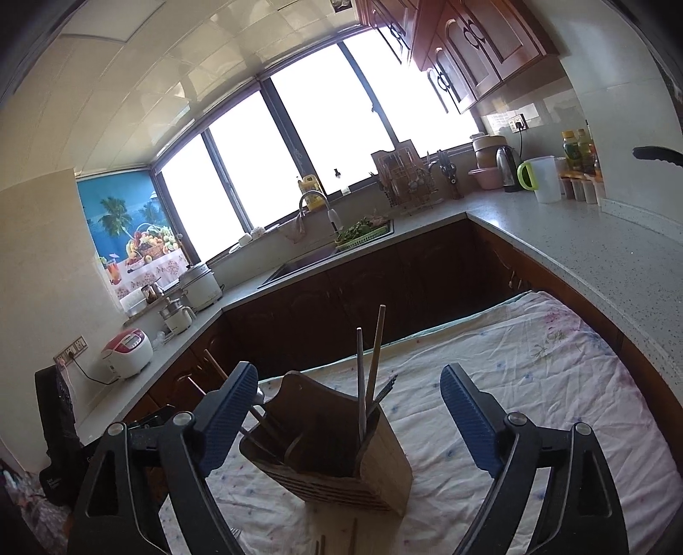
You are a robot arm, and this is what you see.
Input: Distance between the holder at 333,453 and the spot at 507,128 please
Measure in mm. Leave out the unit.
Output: 1730
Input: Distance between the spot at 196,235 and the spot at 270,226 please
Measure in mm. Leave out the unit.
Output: 812
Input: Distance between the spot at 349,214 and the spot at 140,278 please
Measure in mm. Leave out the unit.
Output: 1648
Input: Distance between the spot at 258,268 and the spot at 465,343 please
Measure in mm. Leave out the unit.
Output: 1769
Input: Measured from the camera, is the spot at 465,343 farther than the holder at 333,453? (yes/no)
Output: yes
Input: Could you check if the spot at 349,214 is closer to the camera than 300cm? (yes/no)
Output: yes
